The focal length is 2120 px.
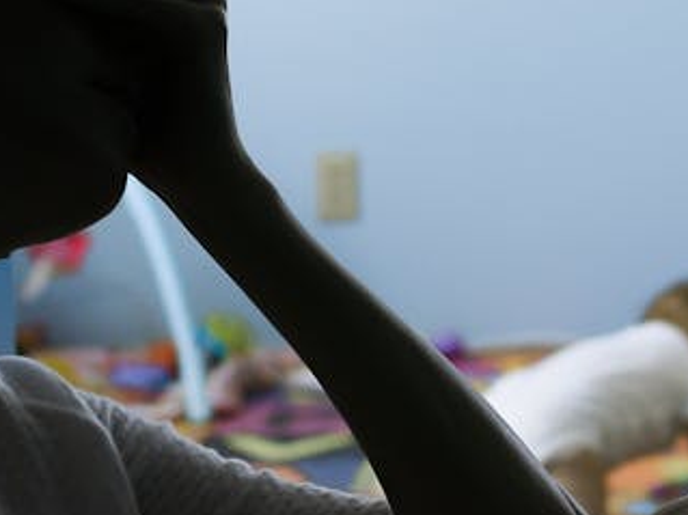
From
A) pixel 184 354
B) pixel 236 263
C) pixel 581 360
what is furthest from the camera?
pixel 184 354

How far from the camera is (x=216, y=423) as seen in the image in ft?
11.6

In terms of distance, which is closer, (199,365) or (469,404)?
(469,404)

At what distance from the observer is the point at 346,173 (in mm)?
4095

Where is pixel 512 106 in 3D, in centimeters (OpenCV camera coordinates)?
(32, -29, 409)

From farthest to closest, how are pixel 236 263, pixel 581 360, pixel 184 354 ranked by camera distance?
pixel 184 354 > pixel 581 360 > pixel 236 263

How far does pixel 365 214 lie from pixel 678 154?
0.61m

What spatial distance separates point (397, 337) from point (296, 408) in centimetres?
269

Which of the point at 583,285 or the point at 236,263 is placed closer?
the point at 236,263

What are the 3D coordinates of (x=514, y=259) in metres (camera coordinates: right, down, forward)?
(0.33, 0.00, 4.11)

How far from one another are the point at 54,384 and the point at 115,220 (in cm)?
313

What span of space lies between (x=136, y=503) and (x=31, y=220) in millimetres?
227

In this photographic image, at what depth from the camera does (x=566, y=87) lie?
161 inches

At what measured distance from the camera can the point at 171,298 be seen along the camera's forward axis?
362 cm

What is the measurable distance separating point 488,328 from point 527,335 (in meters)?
0.08

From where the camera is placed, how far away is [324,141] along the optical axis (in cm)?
410

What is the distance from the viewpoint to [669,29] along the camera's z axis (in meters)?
4.05

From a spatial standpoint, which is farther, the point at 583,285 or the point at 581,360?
the point at 583,285

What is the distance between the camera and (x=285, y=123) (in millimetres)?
4097

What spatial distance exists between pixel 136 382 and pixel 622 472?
0.99m

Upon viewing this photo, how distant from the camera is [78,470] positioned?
38.1 inches

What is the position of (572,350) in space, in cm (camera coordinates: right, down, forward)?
(33, 13, 302)

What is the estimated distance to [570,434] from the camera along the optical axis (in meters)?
2.70
